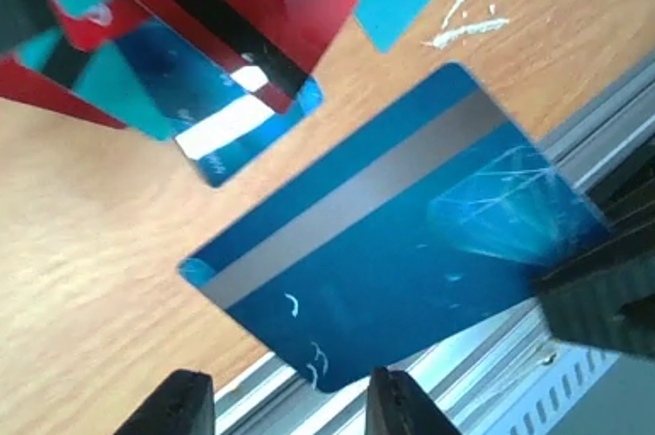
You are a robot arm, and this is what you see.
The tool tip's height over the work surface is 13.6 centimetres.
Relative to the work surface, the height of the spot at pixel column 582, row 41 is 0.0 centimetres.
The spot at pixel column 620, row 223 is 13.4 centimetres above the work surface.
